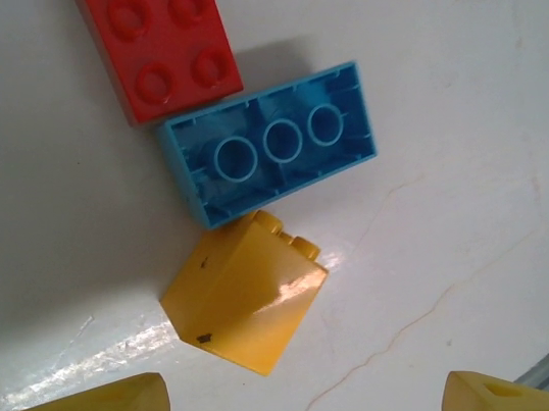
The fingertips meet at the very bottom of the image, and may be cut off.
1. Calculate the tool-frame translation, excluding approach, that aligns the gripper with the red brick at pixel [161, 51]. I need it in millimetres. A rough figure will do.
37 millimeters left / 72 millimeters up
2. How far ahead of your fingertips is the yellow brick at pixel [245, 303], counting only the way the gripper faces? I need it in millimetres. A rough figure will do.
27 millimeters
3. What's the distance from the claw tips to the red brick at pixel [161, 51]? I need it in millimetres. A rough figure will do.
93 millimeters
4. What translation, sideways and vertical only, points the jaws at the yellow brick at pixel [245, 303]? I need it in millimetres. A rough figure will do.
17 millimeters left / 7 millimeters up
